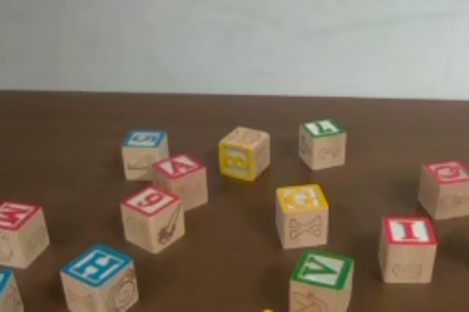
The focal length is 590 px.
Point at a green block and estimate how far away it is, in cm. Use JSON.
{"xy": [322, 270], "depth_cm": 33.7}
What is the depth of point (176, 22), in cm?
59.2
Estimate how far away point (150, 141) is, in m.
0.485
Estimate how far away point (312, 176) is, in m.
0.486
